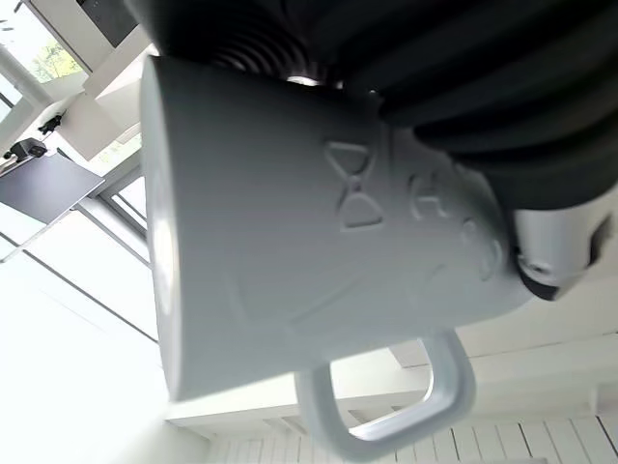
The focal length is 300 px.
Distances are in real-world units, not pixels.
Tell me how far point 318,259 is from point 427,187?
32mm

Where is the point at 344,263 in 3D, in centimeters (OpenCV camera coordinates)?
(0.6, 0.3, 6.4)

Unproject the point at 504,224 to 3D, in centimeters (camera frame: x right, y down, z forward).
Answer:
(5.1, -0.7, 8.1)

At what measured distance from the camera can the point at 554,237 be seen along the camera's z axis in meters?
0.072

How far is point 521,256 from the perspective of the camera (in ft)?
0.272

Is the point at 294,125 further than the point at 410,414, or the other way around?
the point at 410,414

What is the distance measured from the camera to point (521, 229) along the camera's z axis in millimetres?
76

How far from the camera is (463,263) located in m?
0.078

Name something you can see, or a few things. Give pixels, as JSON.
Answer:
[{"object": "handle", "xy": [396, 407]}]

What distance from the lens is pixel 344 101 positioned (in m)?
0.067

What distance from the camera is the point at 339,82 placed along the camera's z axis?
2.63 inches

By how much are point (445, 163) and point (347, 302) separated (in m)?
0.041

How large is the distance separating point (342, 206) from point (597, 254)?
0.066m

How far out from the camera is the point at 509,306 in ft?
0.293

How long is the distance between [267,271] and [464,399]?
7.4 centimetres

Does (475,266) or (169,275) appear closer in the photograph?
(169,275)

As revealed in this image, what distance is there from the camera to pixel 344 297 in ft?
0.213
